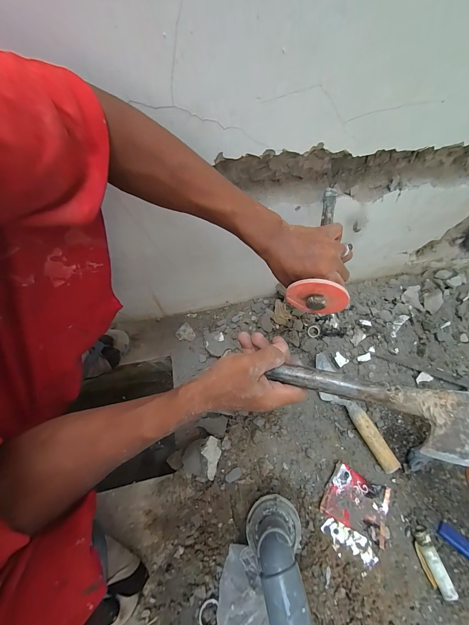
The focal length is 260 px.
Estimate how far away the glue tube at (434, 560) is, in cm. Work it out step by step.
Edges: (416, 526), (453, 601)
True size ~ 13.5 cm
Size in the image = sqrt((453 - 416)**2 + (601 - 526)**2) = 84 px
Depth = focal length * true size / size in the image = 260 * 13.5 / 84 = 41.8 cm
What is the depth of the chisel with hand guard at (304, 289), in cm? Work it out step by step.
Edges: (327, 188), (342, 311)
True size ~ 17.4 cm
Size in the image = sqrt((342 - 327)**2 + (311 - 188)**2) = 124 px
Depth = focal length * true size / size in the image = 260 * 17.4 / 124 = 36.5 cm
